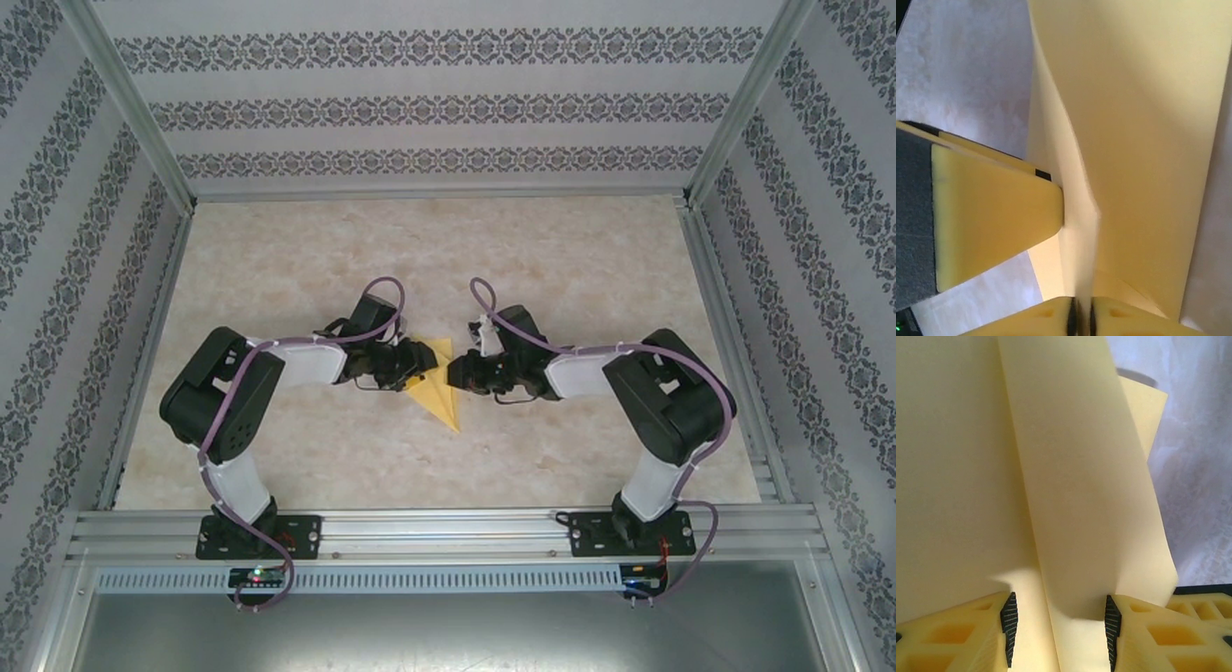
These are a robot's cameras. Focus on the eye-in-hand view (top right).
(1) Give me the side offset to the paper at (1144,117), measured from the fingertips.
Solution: 1.9 centimetres right or so.
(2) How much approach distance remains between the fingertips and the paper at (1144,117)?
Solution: Something like 3.0 centimetres.
